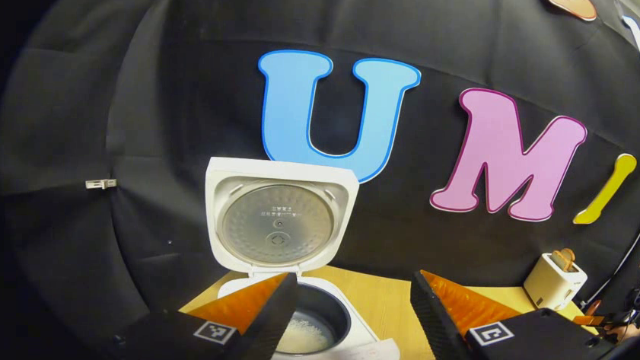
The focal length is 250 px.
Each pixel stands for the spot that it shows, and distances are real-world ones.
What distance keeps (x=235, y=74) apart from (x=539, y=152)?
2.381ft

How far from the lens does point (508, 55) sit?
321 mm

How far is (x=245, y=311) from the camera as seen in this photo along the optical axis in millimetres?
100

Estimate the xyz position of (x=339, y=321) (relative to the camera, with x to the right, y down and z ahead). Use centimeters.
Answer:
(2.5, 29.1, 37.1)

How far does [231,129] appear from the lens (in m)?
0.551

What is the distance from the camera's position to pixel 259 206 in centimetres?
36.9

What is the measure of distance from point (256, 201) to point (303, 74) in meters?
0.299

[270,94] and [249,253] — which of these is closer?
[249,253]

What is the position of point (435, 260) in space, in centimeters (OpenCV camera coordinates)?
(30.5, 25.7, 57.7)

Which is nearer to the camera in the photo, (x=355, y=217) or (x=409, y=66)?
(x=409, y=66)

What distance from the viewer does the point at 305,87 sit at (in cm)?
46.3

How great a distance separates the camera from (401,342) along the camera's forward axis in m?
0.438

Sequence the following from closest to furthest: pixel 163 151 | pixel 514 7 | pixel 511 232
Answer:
1. pixel 514 7
2. pixel 511 232
3. pixel 163 151

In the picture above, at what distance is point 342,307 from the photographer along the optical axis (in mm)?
373

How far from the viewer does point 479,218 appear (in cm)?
48.4

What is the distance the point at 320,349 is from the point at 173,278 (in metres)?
0.629

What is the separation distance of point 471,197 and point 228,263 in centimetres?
52.4

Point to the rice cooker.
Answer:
[327, 343]
